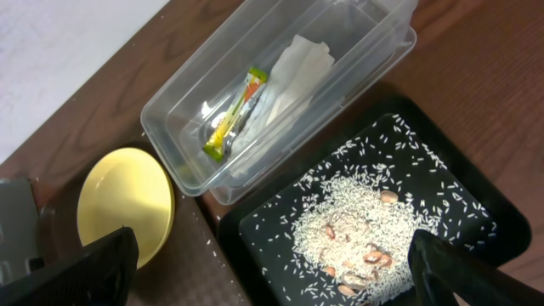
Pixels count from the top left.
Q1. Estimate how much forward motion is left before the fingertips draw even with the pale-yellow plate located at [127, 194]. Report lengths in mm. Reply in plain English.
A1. Along the tool axis, the pale-yellow plate located at [127, 194] sits beyond the tool tip by 296 mm.

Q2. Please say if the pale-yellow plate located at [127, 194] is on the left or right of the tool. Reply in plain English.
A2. The side of the gripper that the pale-yellow plate located at [127, 194] is on is the left.

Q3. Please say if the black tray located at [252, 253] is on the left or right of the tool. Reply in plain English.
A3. For alignment with the black tray located at [252, 253], the direction of travel is left.

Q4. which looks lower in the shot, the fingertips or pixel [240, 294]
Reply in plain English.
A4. Pixel [240, 294] is lower in the shot.

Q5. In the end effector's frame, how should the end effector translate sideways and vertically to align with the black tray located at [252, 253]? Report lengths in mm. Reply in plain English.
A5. The alignment correction needed for the black tray located at [252, 253] in the gripper frame is 24 mm left and 196 mm down.

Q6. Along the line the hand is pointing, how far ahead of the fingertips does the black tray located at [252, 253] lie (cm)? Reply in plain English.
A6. The remaining forward travel before the fingers are even with the black tray located at [252, 253] is 19.7 cm.

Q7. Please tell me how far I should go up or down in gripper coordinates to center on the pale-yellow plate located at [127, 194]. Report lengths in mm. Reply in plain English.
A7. For the arm to point straight at the pale-yellow plate located at [127, 194], its up/down shift in the tool frame is 171 mm down.

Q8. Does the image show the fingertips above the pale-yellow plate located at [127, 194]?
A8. No.

